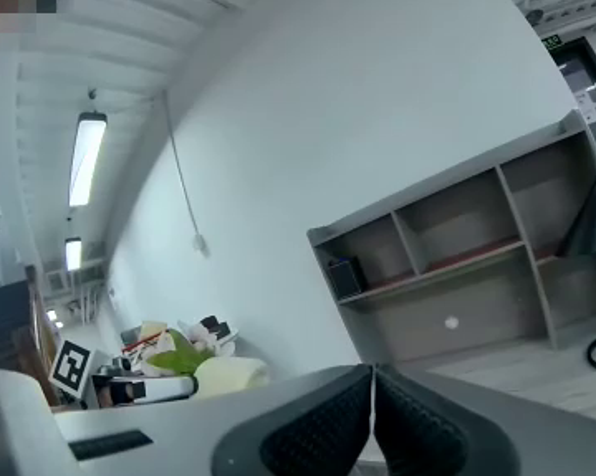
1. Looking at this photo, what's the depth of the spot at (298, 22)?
989 mm.
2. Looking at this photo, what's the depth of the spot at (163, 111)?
1909 mm.
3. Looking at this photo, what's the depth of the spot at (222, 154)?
1421 mm.
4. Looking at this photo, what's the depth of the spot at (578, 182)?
405 mm.
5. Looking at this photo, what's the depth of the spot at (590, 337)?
342 mm.
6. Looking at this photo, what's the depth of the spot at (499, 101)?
535 mm.
